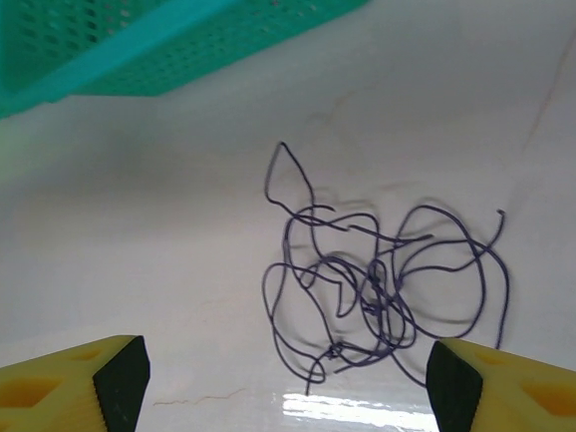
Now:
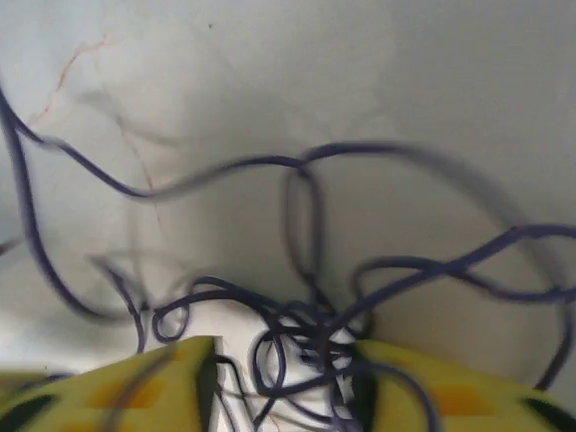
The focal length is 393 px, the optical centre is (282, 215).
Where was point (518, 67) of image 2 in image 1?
[442, 193]
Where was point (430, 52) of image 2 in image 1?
[417, 186]
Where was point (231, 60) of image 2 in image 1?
[352, 180]
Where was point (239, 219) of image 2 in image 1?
[342, 238]
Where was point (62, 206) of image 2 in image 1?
[258, 228]
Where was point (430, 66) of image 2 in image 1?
[417, 190]
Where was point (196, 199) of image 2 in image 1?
[325, 229]
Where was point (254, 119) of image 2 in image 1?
[356, 200]
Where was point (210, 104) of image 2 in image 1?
[340, 193]
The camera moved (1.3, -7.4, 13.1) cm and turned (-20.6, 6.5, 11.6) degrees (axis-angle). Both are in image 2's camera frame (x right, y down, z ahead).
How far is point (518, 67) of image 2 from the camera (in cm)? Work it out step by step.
Same point in image 1: (442, 193)
Lens distortion: small
With the camera's turn undone = (442, 193) rotated by (20.6, -6.5, -11.6) degrees = (383, 16)
Shift in x = 383 − 518 = -135 px
Pixels from centre = 383 − 282 = 101 px
Depth = (focal length × move right − pixels from centre × move ahead) ÷ shift = (393 × 1.3 − 101 × 13.1) ÷ (-135) = (510.9 − 1323.1) ÷ (-135) = -812.2 ÷ (-135) = 6.0 cm
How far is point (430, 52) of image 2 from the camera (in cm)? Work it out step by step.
Same point in image 1: (417, 186)
Lens distortion: small
With the camera's turn undone = (417, 186) rotated by (20.6, -6.5, -11.6) degrees = (356, 12)
Shift in x = 356 − 430 = -74 px
Pixels from centre = 356 − 282 = 74 px
Depth = (focal length × move right − pixels from centre × move ahead) ÷ shift = (393 × 1.3 − 74 × 13.1) ÷ (-74) = (510.9 − 969.4) ÷ (-74) = -458.5 ÷ (-74) = 6.2 cm
